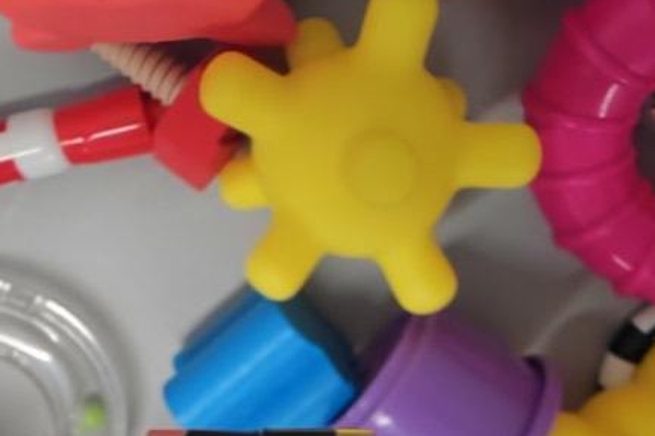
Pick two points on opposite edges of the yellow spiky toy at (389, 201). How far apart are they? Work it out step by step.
Real size ≈ 7.4 cm
Opposite edges: (308, 20), (438, 309)
Size in pixels = √((438 - 308)² + (309 - 20)²) = 317 px
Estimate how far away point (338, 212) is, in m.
0.164
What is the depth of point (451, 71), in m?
0.204
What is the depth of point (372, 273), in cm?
22.0
